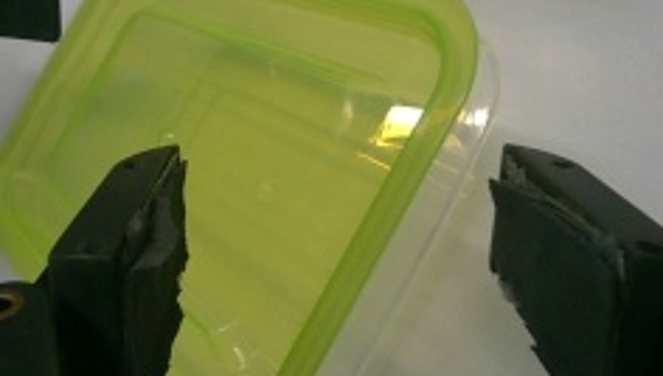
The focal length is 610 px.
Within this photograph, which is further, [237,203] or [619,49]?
[237,203]

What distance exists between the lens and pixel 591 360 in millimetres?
80

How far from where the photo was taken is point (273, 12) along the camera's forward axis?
218mm

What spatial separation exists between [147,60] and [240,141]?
0.241ft

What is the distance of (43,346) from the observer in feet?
0.20

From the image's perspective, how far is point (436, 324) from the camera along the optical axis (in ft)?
0.51

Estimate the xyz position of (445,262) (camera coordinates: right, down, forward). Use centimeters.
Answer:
(2.8, 1.9, 15.8)

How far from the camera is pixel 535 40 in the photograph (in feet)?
0.54

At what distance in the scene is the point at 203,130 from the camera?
218mm

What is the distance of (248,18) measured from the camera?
0.735 ft

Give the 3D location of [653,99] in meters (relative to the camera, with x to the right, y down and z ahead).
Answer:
(0.073, -0.020, 0.144)

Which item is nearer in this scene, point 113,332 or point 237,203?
point 113,332

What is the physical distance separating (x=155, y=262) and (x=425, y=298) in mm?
93

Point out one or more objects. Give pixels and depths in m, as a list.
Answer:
- container (257, 169): 0.199 m

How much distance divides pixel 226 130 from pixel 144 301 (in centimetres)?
14.2

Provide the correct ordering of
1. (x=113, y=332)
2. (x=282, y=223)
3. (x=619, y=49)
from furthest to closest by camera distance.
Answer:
(x=282, y=223), (x=619, y=49), (x=113, y=332)

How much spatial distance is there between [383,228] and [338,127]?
0.141ft

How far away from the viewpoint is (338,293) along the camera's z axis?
0.514 feet
